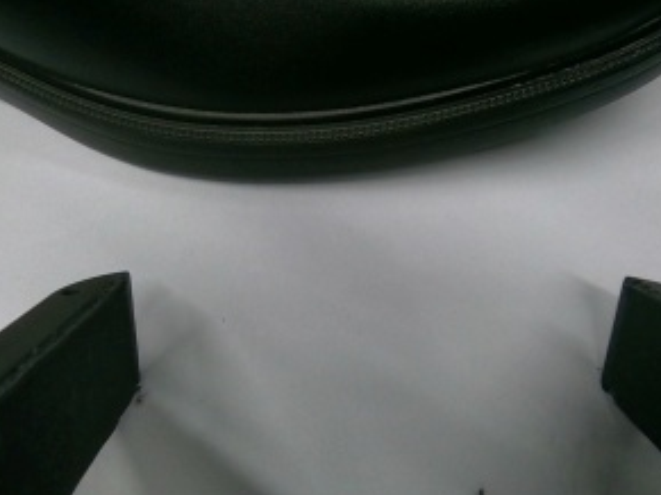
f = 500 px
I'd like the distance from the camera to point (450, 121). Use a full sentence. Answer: From the lens, point (450, 121) is about 10.3 cm away.
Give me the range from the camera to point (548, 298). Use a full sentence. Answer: Point (548, 298) is at a depth of 10.9 cm.
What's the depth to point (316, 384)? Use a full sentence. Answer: Point (316, 384) has a depth from the camera of 9.9 cm.
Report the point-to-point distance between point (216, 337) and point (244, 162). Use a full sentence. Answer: The actual distance between point (216, 337) and point (244, 162) is close to 3.9 cm.
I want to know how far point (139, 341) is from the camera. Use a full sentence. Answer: The camera sees point (139, 341) at a depth of 10.2 cm.
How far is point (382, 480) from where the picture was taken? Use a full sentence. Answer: The depth of point (382, 480) is 9.1 cm.
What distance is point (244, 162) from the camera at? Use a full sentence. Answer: The distance between the camera and point (244, 162) comes out to 11.0 cm.
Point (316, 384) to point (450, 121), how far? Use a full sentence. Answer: The distance separating point (316, 384) and point (450, 121) is roughly 6.1 cm.
